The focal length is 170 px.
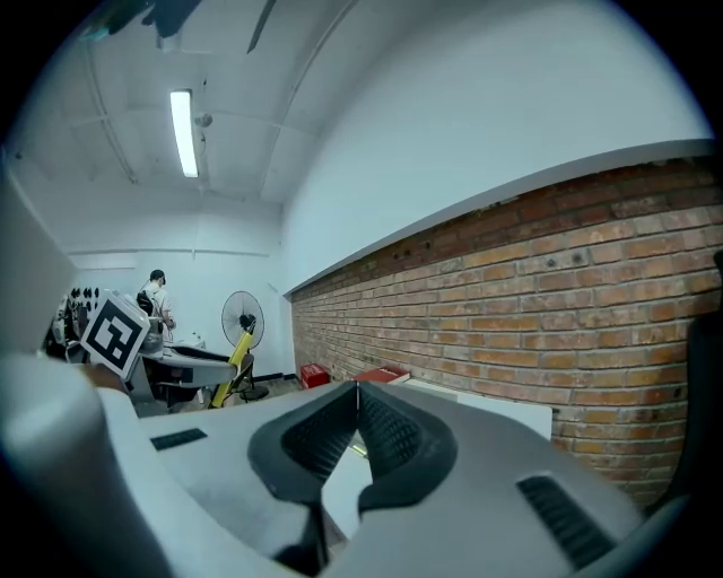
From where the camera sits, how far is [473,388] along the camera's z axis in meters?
0.518

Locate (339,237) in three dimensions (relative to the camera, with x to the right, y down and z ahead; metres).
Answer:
(-0.142, -0.341, 1.059)

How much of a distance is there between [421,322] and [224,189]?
339.8 cm

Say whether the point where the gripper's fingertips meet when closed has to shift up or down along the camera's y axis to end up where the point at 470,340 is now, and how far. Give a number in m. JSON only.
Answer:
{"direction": "down", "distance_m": 0.129}

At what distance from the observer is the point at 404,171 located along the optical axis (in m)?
0.624

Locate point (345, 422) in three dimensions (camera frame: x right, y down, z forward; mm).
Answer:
(-11, 85, 93)

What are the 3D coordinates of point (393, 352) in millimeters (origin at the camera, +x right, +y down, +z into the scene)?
(169, 327, 862)

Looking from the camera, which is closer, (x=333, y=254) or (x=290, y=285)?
(x=333, y=254)

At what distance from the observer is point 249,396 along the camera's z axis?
65.44 inches

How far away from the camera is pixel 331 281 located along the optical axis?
1.447 meters

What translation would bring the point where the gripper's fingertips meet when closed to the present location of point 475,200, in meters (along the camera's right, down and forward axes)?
(0.363, -0.338, 0.335)

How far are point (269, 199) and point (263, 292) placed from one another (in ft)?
5.348

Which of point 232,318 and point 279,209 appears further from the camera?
point 279,209

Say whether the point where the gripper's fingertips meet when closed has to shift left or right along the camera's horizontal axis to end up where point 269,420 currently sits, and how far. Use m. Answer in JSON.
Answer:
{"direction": "left", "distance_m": 0.033}

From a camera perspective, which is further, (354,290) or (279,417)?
(354,290)

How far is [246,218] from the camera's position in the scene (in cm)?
240.4

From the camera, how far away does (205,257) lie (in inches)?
79.70

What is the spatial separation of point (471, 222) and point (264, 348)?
288.6 cm

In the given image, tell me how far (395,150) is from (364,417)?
3.066 ft

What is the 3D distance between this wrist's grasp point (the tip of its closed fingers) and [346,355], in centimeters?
122.2

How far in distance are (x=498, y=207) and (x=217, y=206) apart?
136.97 inches

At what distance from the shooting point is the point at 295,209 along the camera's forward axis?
2.020 meters

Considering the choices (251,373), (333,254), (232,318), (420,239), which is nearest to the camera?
(420,239)

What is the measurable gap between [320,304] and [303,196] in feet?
4.103

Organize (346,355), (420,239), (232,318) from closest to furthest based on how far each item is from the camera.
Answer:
(420,239), (346,355), (232,318)

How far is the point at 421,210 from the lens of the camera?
1.879 feet

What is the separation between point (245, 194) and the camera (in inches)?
94.16
